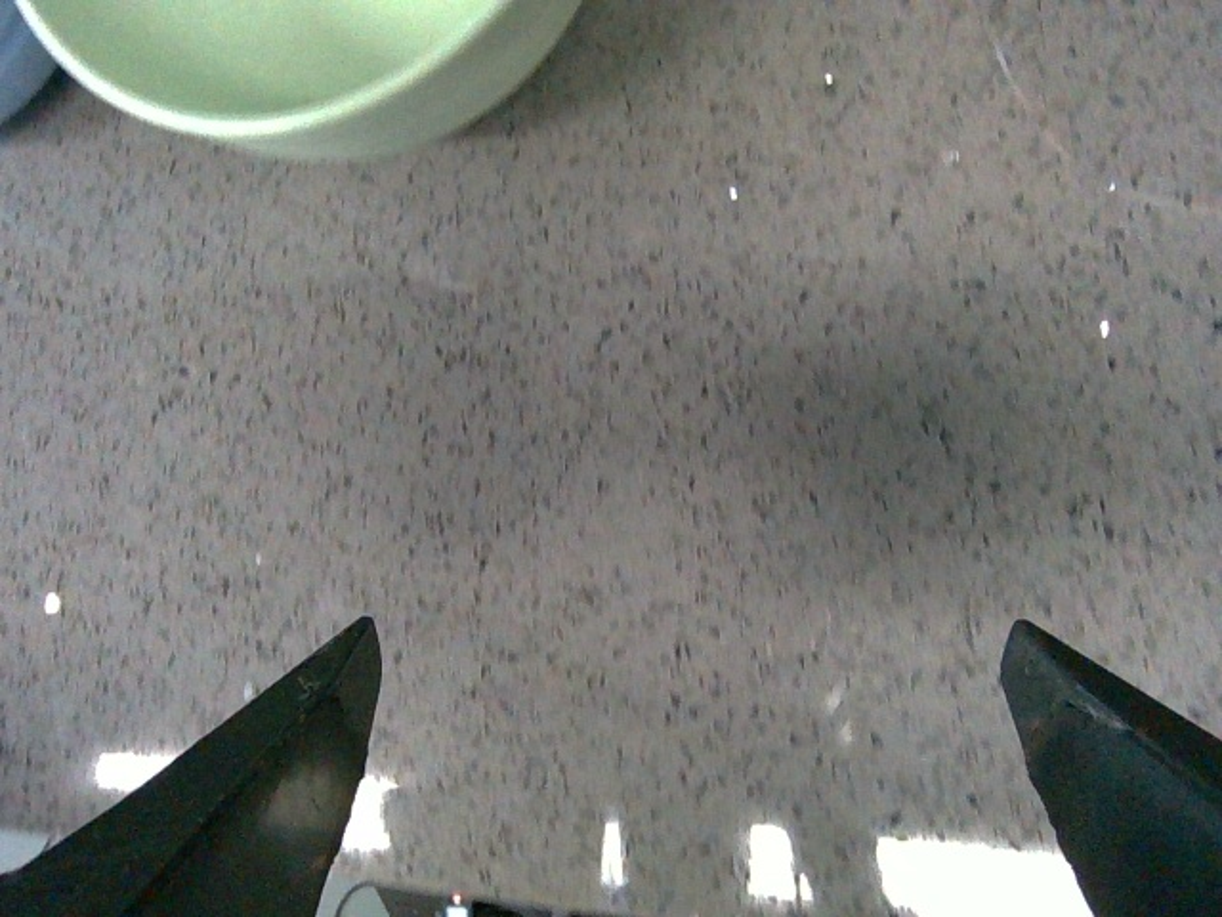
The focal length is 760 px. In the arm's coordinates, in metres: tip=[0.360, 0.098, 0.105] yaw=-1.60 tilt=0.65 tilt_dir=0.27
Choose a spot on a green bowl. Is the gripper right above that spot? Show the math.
Green bowl: pixel (281, 77)
Going straight down, the gripper lands at: (718, 595)
Offset right in the picture ≈ -0.110 m
Offset up in the picture ≈ 0.128 m
Picture right, in the arm's axes = (cos(yaw), sin(yaw)) = (cos(-1.60), sin(-1.60)) = (-0.029, -1.000)
Picture up, in the arm's axes = (-sin(yaw), cos(yaw)) = (1.000, -0.029)
Move = offset right * picture right + offset up * picture up = -0.110 * (-0.029, -1.000) + 0.128 * (1.000, -0.029) = (0.131, 0.106) m
New position = tip + move = (0.360, 0.098) + (0.131, 0.106) = (0.491, 0.204) m
Distance to move = sqrt(0.131^2 + 0.106^2) = 0.169 m
Lined up (within 0.02 m)? 0.169 >= 0.02, so no
